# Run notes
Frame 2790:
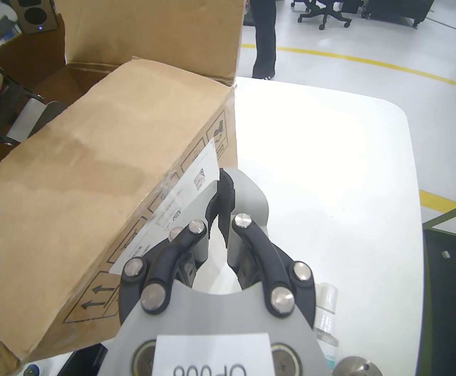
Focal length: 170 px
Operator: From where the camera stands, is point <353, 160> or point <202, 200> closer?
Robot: Point <202, 200>.
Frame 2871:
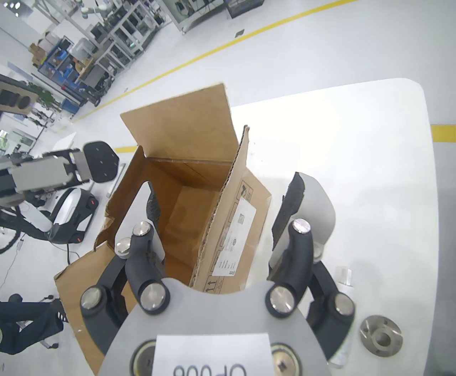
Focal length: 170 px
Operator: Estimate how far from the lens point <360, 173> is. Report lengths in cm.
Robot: 31.9 cm.
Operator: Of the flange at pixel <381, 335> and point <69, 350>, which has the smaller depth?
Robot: The flange at pixel <381, 335>.
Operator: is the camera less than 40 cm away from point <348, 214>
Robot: Yep.
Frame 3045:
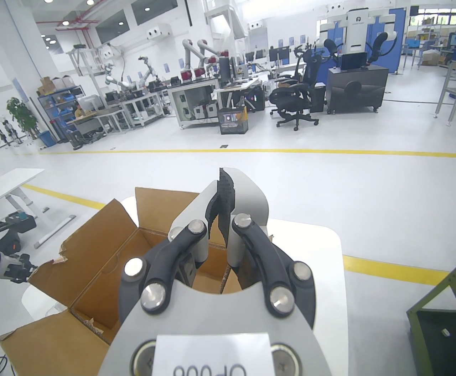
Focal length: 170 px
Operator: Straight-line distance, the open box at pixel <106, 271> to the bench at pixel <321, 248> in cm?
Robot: 58.6 cm.
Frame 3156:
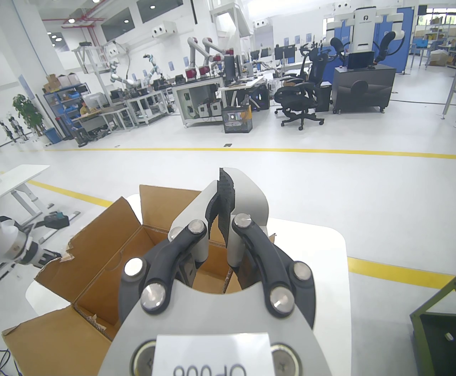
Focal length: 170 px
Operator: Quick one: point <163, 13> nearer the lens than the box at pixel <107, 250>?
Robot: Nope.
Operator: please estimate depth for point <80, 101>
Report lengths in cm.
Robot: 469.2 cm.
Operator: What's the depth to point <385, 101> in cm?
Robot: 247.6 cm.
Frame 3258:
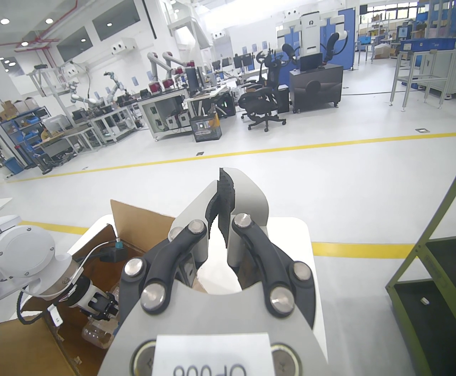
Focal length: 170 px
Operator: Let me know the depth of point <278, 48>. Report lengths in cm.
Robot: 280.0 cm.
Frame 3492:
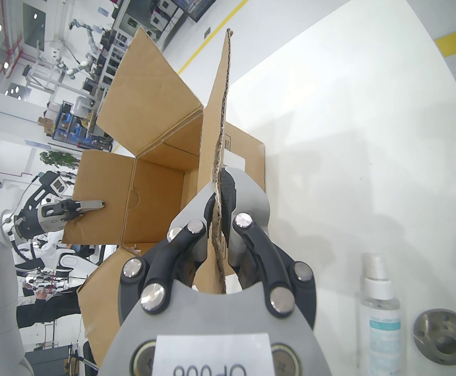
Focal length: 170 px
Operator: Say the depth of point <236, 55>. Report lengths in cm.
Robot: 145.9 cm.
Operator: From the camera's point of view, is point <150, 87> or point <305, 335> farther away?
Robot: Point <150, 87>.
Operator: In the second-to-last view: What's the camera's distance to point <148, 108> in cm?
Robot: 343.4 cm.
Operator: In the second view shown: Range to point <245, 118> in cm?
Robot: 53.7 cm.
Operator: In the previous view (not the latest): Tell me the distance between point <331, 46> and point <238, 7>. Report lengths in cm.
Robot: 423.9 cm.
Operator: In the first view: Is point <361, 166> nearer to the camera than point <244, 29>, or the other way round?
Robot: Point <361, 166>.
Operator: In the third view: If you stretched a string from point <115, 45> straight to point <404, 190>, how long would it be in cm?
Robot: 866.4 cm.
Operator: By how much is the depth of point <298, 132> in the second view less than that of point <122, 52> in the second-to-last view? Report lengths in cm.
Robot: 494.7 cm.
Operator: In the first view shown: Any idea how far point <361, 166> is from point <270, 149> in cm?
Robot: 16.0 cm.
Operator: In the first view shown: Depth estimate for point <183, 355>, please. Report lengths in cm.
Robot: 4.3 cm.
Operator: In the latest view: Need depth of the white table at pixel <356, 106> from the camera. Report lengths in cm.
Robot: 23.7 cm.
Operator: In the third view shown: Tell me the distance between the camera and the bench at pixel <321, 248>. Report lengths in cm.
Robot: 49.4 cm.
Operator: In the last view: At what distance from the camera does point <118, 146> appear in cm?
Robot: 409.5 cm.
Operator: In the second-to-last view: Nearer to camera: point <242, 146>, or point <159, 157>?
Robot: Point <242, 146>.
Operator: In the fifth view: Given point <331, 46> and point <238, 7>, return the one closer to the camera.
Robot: Point <331, 46>.
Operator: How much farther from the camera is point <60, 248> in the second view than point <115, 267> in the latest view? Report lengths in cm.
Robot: 180.5 cm.
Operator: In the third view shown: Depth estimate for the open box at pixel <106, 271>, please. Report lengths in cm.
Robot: 40.6 cm.
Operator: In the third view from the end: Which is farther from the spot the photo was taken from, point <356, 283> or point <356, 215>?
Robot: Point <356, 215>.
